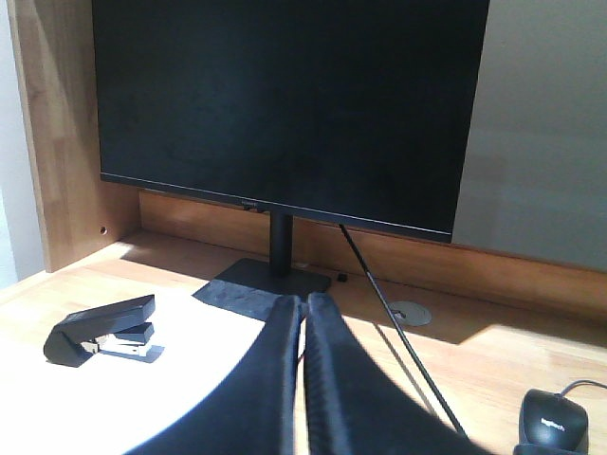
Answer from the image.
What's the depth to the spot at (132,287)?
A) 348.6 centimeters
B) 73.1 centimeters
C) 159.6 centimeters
B)
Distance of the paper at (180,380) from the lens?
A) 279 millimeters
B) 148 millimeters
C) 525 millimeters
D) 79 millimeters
C)
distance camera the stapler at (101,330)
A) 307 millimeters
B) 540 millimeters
B)
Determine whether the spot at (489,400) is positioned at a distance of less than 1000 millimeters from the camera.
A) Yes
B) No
A)
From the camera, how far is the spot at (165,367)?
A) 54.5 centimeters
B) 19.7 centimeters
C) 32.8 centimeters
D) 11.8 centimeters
A)
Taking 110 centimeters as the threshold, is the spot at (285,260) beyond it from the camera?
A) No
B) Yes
A)
